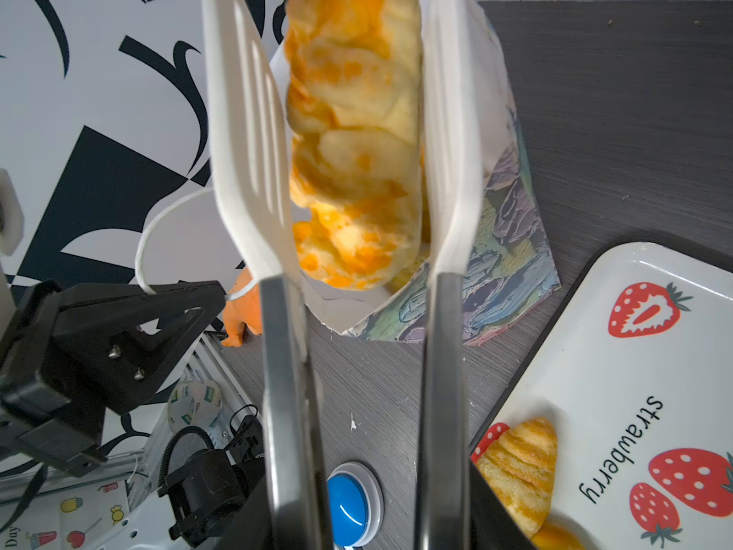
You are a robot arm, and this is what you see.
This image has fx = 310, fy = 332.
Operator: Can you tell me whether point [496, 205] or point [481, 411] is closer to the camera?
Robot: Point [496, 205].
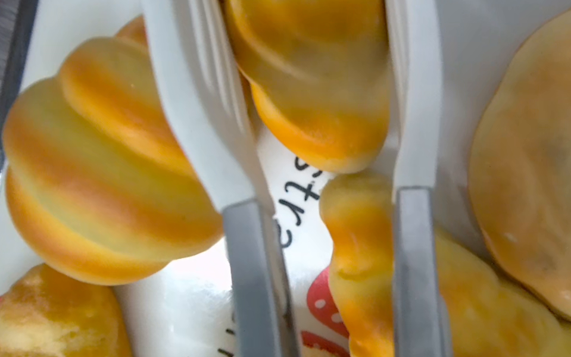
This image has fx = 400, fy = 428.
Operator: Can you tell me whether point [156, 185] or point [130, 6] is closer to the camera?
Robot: Point [156, 185].
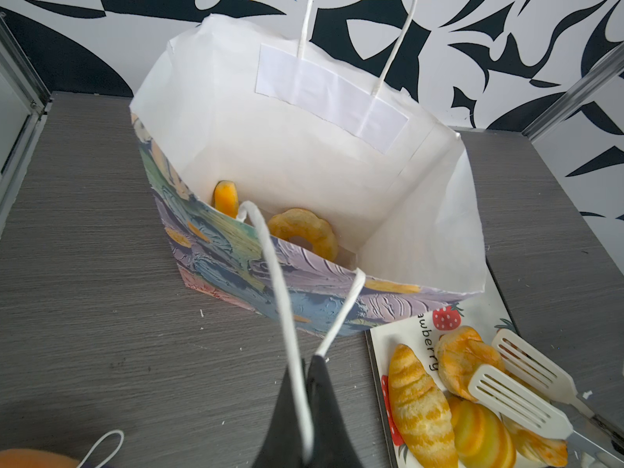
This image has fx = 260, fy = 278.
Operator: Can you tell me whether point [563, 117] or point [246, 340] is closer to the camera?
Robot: Point [246, 340].
